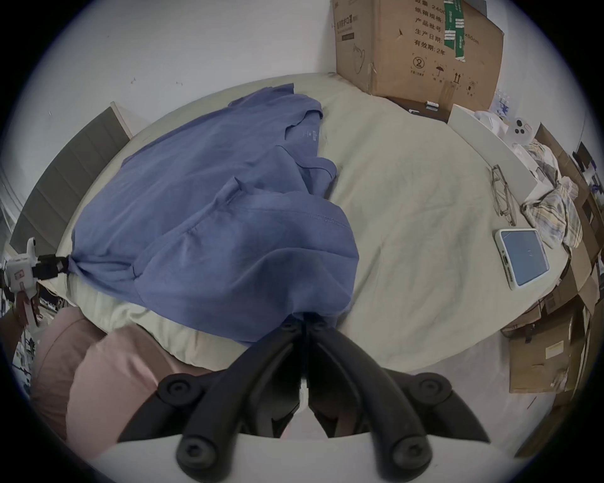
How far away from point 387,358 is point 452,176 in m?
0.245

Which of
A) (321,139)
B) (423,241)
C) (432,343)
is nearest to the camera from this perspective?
(432,343)

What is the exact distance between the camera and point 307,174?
0.181 m

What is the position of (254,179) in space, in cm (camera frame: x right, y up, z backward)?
(-5.1, 6.7, -18.1)

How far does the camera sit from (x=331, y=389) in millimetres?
62

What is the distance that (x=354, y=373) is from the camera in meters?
0.053

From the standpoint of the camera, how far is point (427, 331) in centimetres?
10.3

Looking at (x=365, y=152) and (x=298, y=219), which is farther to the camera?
(x=365, y=152)

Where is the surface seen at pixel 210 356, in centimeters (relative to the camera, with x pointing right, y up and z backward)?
(-7.8, -9.8, -11.9)

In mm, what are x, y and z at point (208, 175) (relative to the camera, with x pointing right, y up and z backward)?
(-120, 85, -199)

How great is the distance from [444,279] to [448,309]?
0.026 metres

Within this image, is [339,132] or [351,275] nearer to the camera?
[351,275]

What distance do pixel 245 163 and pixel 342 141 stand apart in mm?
139

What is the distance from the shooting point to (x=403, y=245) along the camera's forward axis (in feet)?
0.455

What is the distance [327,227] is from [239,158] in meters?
0.172

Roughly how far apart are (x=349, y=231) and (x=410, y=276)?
0.203ft

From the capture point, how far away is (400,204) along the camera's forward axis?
0.161m

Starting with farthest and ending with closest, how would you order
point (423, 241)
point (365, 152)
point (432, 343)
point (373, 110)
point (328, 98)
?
1. point (328, 98)
2. point (373, 110)
3. point (365, 152)
4. point (423, 241)
5. point (432, 343)

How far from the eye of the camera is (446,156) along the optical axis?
0.205 meters

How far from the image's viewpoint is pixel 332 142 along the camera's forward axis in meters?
0.227

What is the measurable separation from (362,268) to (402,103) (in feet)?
1.693

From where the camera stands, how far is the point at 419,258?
0.430 feet

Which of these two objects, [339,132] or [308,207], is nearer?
[308,207]
